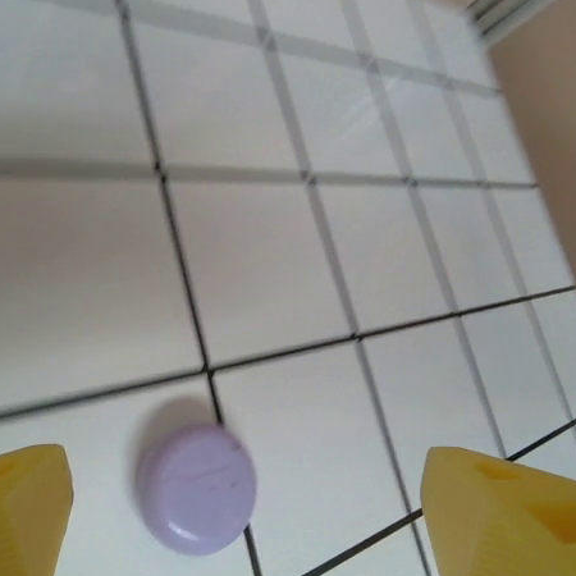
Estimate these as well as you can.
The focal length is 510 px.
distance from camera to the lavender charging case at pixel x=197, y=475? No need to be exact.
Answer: ~19 centimetres
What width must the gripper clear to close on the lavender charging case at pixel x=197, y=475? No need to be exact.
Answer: ~5 centimetres
